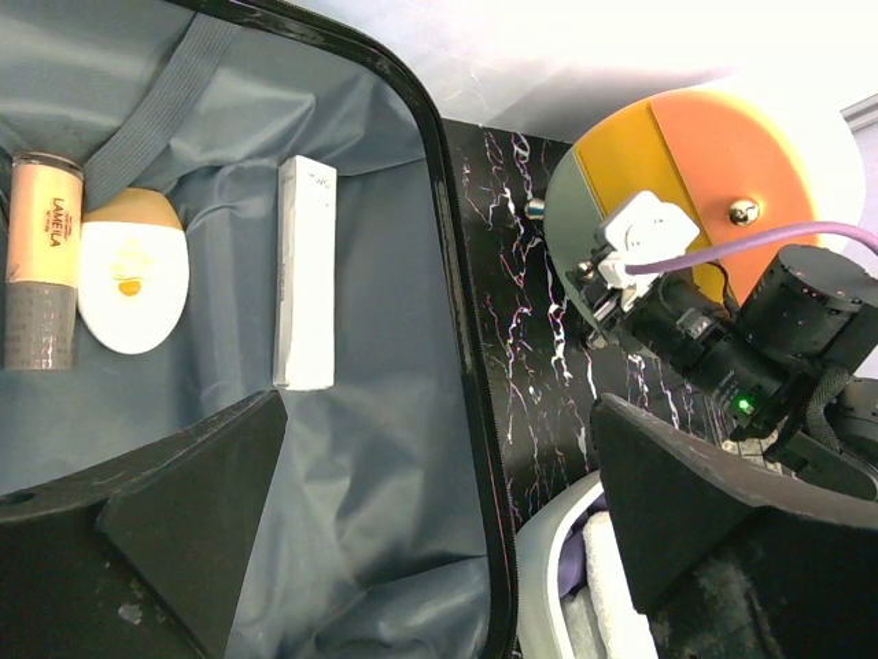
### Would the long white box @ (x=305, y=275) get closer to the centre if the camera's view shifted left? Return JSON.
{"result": "yes"}

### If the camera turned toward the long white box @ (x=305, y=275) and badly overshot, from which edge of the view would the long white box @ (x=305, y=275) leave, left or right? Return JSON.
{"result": "right"}

